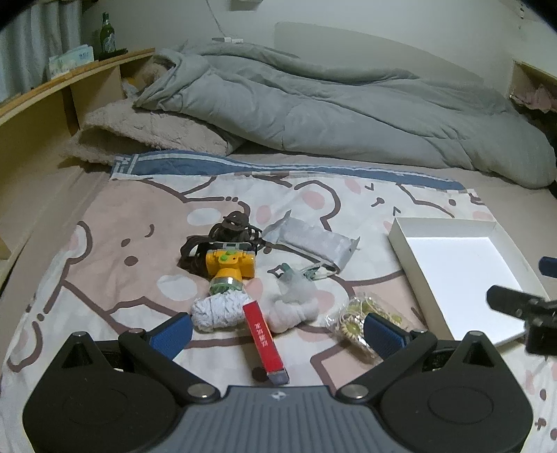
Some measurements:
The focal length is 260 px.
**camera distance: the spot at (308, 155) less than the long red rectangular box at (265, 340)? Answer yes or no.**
No

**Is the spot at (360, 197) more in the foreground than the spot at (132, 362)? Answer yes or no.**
No

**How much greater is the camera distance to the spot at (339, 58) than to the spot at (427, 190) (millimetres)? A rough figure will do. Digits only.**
325

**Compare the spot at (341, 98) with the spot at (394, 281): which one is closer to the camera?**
spot at (394, 281)

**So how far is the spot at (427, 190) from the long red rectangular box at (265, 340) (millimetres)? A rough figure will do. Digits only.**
559

